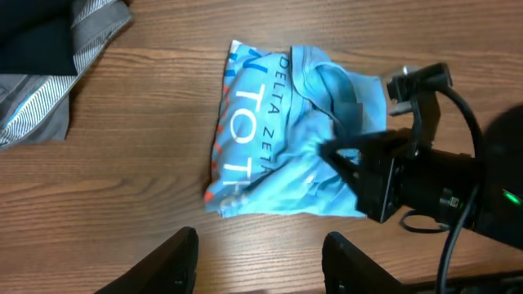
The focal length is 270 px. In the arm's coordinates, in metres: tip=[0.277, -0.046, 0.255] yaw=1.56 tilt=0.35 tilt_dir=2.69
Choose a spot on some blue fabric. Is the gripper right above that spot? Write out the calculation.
Blue fabric: at (297, 100)
Spot straight below the gripper: (232, 149)
Error right in the picture ~ 0.077 m
Error up in the picture ~ 0.058 m
Picture right, in the arm's axes = (cos(yaw), sin(yaw)) = (cos(1.56), sin(1.56)) = (0.011, 1.000)
Picture up, in the arm's axes = (-sin(yaw), cos(yaw)) = (-1.000, 0.011)
Move = error right * picture right + error up * picture up = 0.077 * (0.011, 1.000) + 0.058 * (-1.000, 0.011) = (-0.057, 0.078) m
New position = tip + move = (0.277, -0.046) + (-0.057, 0.078) = (0.220, 0.032) m
Length of the move = sqrt((-0.057)**2 + 0.078**2) = 0.097 m
Lined up (within 0.02 m)? 0.097 >= 0.02, so no
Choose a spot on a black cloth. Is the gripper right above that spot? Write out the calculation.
Black cloth: at (35, 20)
Spot straight below the gripper: (232, 149)
Error right in the picture ~ -0.164 m
Error up in the picture ~ 0.117 m
Picture right, in the arm's axes = (cos(yaw), sin(yaw)) = (cos(1.56), sin(1.56)) = (0.011, 1.000)
Picture up, in the arm's axes = (-sin(yaw), cos(yaw)) = (-1.000, 0.011)
Move = error right * picture right + error up * picture up = -0.164 * (0.011, 1.000) + 0.117 * (-1.000, 0.011) = (-0.119, -0.163) m
New position = tip + move = (0.277, -0.046) + (-0.119, -0.163) = (0.158, -0.209) m
Length of the move = sqrt((-0.119)**2 + (-0.163)**2) = 0.202 m
Lined up (within 0.02 m)? 0.202 >= 0.02, so no
